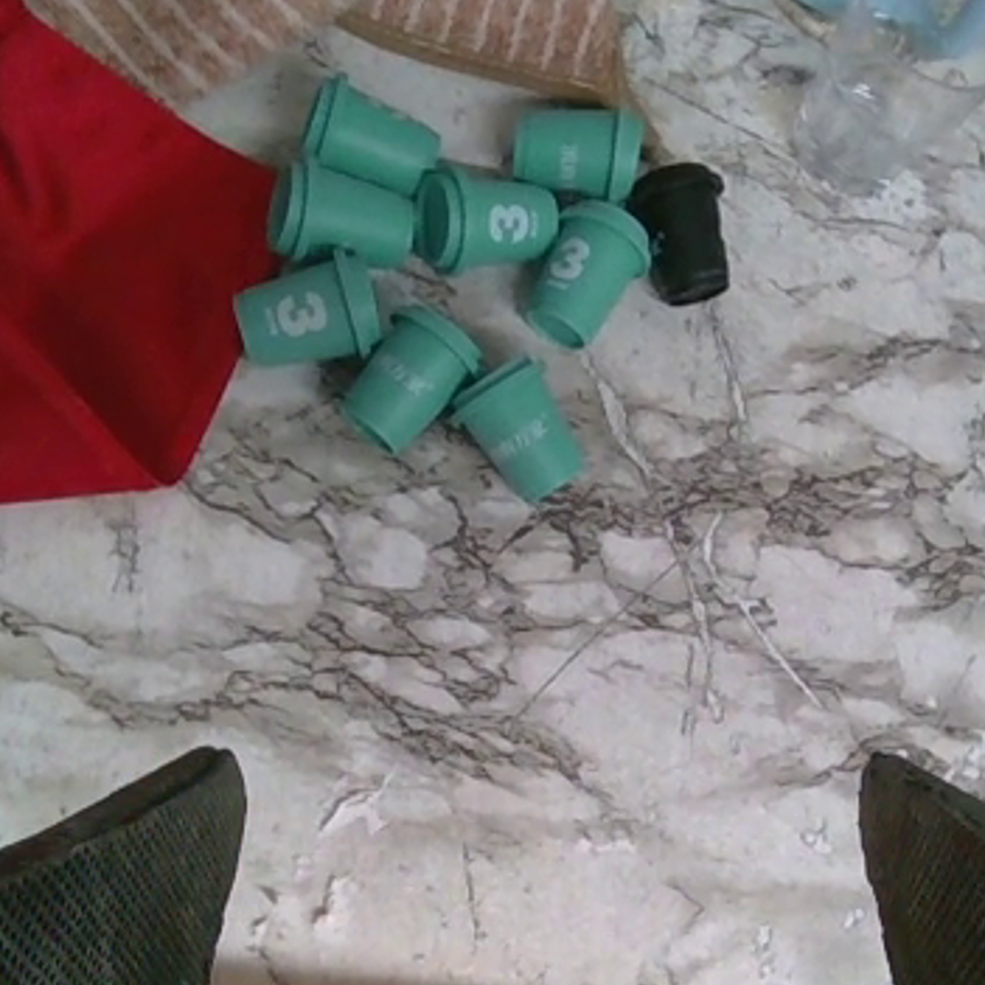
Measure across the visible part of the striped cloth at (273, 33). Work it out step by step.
True span ~ 19.2 cm
Edges: (63, 33), (615, 33)
Apparent span = 615 - 63 = 552 px
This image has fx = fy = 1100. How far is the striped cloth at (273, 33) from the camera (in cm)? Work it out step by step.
Depth = focal length * true span / apparent span = 1100 * 19.2 / 552 = 38.3 cm
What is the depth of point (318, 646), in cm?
35.1
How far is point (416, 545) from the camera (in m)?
0.366
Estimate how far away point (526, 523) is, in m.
0.377
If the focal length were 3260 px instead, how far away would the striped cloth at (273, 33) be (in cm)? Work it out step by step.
Depth = focal length * true span / apparent span = 3260 * 19.2 / 552 = 113.4 cm
